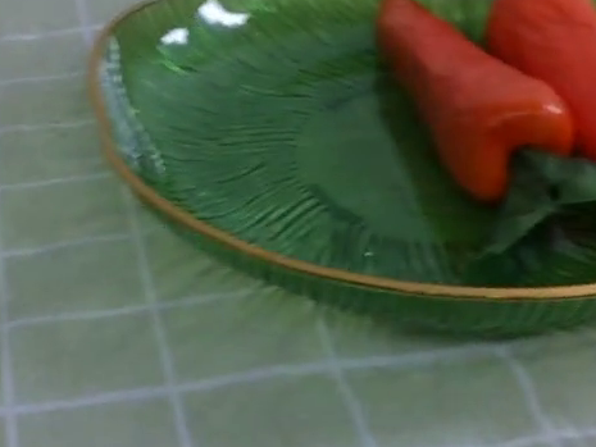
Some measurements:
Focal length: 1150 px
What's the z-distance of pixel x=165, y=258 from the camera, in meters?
Approx. 0.376 m.

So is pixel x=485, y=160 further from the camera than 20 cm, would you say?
Yep.

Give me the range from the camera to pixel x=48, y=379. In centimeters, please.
Approx. 32.9 cm.

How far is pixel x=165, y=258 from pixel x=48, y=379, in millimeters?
Approx. 65 mm.

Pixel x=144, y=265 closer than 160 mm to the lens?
Nope.

